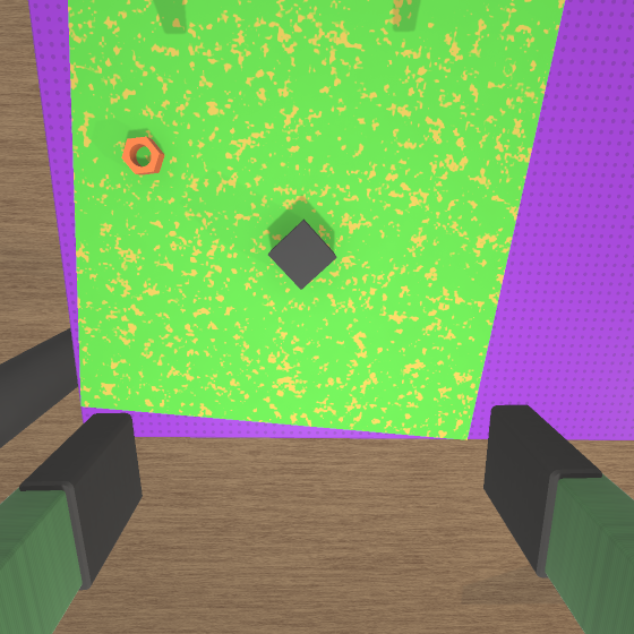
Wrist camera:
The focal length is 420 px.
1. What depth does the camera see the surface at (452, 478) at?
139.7 cm
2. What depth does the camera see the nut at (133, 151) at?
33.2 cm
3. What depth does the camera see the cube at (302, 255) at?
32.7 cm
